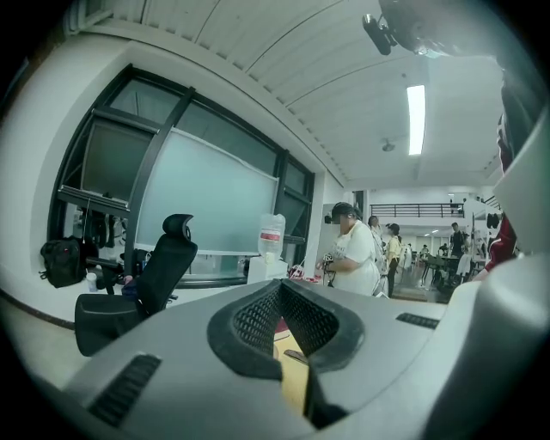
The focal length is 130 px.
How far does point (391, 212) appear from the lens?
5.99m

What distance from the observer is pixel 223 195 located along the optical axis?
1.46 metres

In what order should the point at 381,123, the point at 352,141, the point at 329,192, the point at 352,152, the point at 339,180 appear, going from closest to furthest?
the point at 381,123 → the point at 352,141 → the point at 352,152 → the point at 329,192 → the point at 339,180

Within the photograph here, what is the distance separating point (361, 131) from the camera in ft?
5.28

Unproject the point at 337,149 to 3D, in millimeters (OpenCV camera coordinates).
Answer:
(1143, -1319, 2179)

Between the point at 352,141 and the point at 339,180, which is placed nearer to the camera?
the point at 352,141

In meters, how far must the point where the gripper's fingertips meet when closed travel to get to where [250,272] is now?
1.29

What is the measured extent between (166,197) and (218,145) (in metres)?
0.89

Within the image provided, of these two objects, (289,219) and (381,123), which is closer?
(381,123)

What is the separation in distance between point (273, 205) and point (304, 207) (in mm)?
881

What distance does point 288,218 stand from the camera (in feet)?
7.92

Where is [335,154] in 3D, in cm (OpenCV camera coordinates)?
(116.7, -130.0, 231.8)

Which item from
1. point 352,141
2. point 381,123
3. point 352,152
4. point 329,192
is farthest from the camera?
point 329,192

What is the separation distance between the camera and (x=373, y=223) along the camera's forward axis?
2.89 meters

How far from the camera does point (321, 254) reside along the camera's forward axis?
7.323 ft

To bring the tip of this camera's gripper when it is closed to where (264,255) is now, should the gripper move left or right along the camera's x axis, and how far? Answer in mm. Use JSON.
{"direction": "left", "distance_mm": 130}

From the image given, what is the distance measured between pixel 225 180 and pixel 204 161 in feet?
1.08

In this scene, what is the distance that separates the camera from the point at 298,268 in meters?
2.12

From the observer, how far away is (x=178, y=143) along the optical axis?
1.05 m

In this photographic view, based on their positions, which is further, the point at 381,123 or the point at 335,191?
the point at 335,191

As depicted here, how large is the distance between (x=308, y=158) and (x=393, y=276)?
254.6 centimetres

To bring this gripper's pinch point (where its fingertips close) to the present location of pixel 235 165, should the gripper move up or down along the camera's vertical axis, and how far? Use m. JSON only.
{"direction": "up", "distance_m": 0.738}

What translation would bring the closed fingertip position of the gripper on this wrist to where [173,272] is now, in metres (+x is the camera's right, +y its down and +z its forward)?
(-0.598, 0.252, 0.483)

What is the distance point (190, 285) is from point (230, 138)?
1860 mm

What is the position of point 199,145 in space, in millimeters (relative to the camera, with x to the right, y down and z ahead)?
(-861, -821, 1213)

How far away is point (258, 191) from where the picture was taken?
1807 mm

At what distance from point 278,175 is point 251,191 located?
58.6cm
